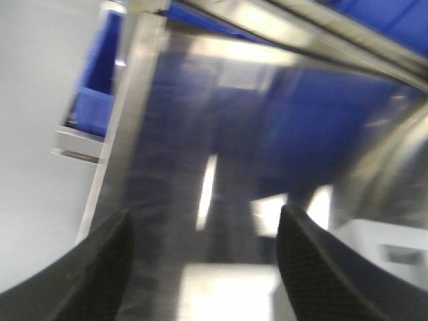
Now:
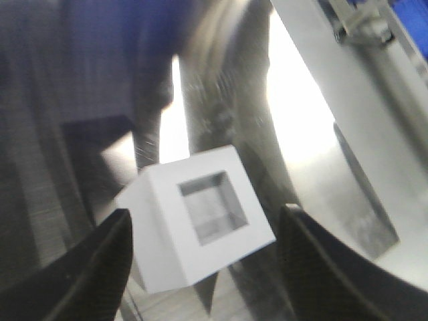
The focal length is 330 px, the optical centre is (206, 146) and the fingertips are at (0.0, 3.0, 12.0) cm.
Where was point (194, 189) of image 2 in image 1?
[392, 259]
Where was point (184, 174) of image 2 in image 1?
[388, 237]
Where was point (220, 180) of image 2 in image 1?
[415, 260]
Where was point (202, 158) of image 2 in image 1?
[405, 231]
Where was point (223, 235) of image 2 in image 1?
out of view
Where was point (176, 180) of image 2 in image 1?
[382, 239]
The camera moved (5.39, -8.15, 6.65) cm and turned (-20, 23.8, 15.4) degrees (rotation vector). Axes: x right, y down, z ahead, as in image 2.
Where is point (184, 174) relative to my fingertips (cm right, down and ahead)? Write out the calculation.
Same point in image 1: (388, 237)
Lens distortion: small
With the camera's turn undone = (388, 237) rotated by (20, -23.8, -15.4) degrees = (235, 88)
Shift in y = 88 − 174 = -86 px
Pixels from centre = 88 − 146 = -58 px
Depth = (focal length × move down − pixels from centre × move ahead) ÷ shift = (330 × (-8.15) − (-58) × 6.65) ÷ (-86) = (-2689.5 − (-385.7)) ÷ (-86) = -2303.8 ÷ (-86) = 26.8 cm
Right of the camera = (x − centre x) × depth ÷ focal length = (184 − 206) × 26.8 ÷ 330 = -1.8 cm
Down from the camera = (y − centre y) × depth ÷ focal length = (174 − 146) × 26.8 ÷ 330 = 2.3 cm
Offset = (right, down, depth) − fingertips = (-1.8, 2.3, 26.8) − (0.0, 3.0, 12.0) = (-1.8, -0.7, 14.8) cm
Would the fingertips close on that exact spot? no
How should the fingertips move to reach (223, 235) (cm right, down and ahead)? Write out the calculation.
Same point in image 1: out of view, so can't triangulate
Estimated depth ≈ 25.3 cm
Right of the camera = (x − centre x) × depth ÷ focal length = (223 − 206) × 25.3 ÷ 330 = 1.3 cm
Down from the camera = (y − centre y) × depth ÷ focal length = (235 − 146) × 25.3 ÷ 330 = 6.8 cm
Offset = (right, down, depth) − fingertips = (1.3, 6.8, 25.3) − (0.0, 3.0, 12.0) = (1.3, 3.8, 13.3) cm
Would the fingertips close on that exact spot? no
